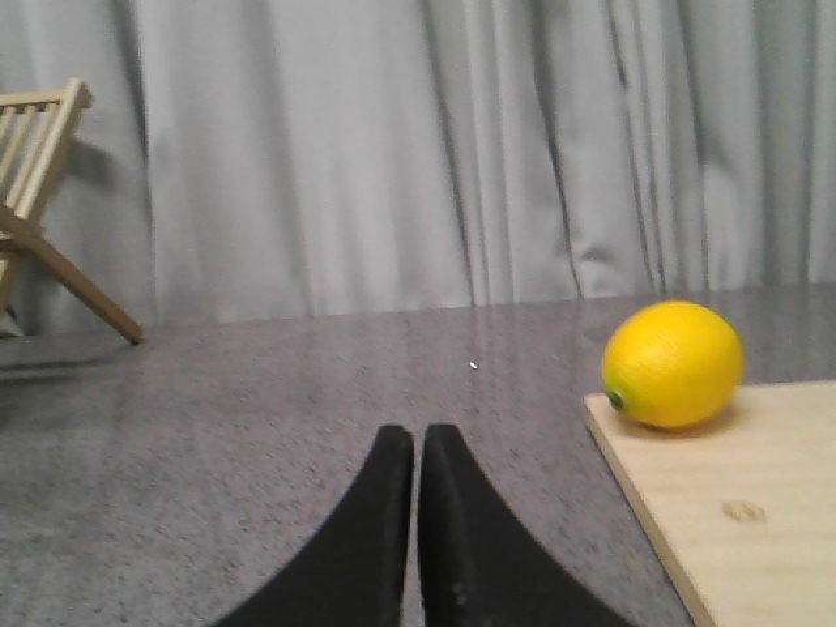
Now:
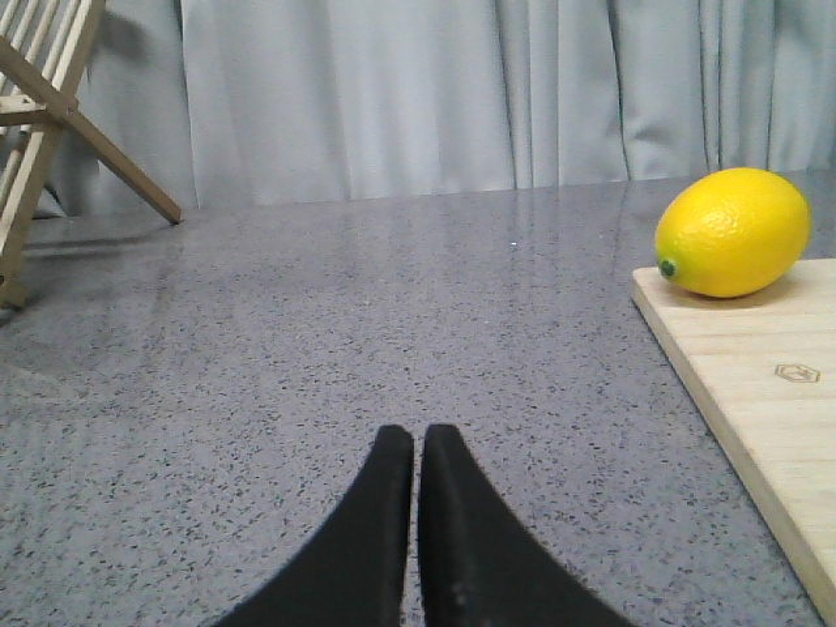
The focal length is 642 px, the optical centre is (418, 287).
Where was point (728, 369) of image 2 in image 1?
[679, 506]
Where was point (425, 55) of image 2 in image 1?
[385, 183]
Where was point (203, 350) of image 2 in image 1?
[162, 487]
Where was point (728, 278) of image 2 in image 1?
[673, 412]
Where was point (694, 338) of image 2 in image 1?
[646, 474]
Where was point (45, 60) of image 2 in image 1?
[10, 190]
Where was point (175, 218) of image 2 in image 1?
[136, 338]
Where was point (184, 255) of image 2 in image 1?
[143, 378]
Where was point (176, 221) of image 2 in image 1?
[137, 341]
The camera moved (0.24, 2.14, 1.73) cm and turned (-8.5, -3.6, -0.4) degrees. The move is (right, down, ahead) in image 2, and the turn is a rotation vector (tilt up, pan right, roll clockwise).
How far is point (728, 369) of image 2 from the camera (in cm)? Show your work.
In image 1: (679, 506)
Lens distortion: small
Without the rotation = (679, 506) rotated by (8.5, 3.6, 0.4) degrees = (715, 410)
Shift in y = 410 − 369 = 41 px
Pixels from centre = 410 − 287 = 123 px
Depth = (focal length × move down − pixels from centre × move ahead) / shift = (642 × 2.14 − 123 × 1.73) / 41 = (1373.88 − 212.79) / 41 = 1161.09 / 41 = 28.3 cm
